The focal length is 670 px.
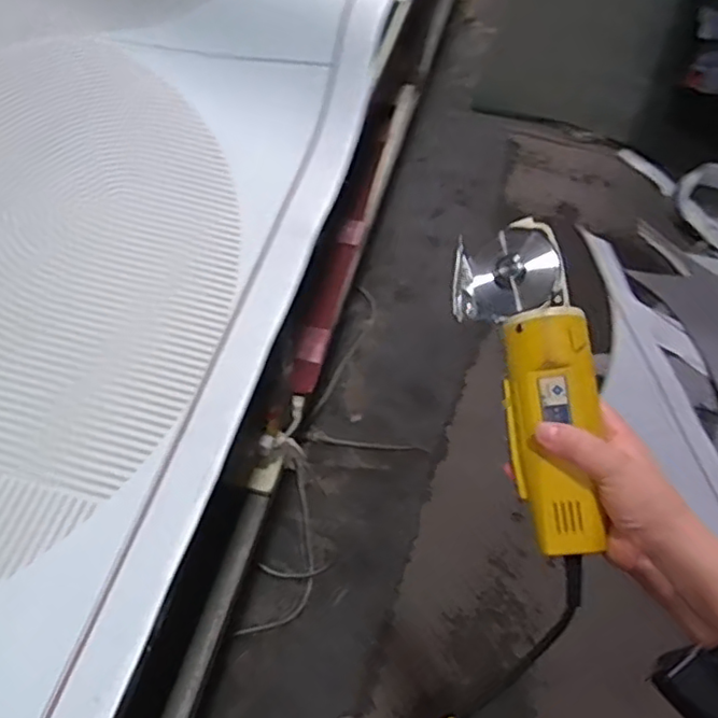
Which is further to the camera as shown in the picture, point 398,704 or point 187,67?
point 398,704

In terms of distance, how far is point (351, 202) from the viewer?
1.37m

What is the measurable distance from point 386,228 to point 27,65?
105.2cm

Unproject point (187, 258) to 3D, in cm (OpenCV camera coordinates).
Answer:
(-22.0, -12.8, 85.6)

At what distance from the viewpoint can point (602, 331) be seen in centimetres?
172.5

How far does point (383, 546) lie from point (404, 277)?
2.221ft

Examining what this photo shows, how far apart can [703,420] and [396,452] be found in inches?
29.45

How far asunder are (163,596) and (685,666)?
45.4 centimetres

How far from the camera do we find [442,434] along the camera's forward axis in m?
1.54

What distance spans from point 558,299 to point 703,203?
176.1 centimetres

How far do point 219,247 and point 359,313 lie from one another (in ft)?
2.83

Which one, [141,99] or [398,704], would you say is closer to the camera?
[141,99]

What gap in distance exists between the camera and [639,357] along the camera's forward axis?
1.69 meters

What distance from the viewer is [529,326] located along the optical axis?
18.91 inches

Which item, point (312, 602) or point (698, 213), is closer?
point (312, 602)

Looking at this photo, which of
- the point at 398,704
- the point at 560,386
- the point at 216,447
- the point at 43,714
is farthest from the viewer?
the point at 398,704

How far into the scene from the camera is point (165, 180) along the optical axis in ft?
3.05

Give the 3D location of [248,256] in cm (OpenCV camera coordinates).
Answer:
(-14.0, -12.8, 84.2)

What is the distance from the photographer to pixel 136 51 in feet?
3.40

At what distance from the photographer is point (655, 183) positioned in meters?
1.99

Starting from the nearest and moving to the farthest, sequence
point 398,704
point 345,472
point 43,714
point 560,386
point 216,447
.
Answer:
point 560,386, point 43,714, point 216,447, point 398,704, point 345,472

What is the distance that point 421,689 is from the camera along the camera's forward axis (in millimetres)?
1246

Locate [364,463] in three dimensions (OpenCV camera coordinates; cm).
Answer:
(1.1, 23.2, 147.3)
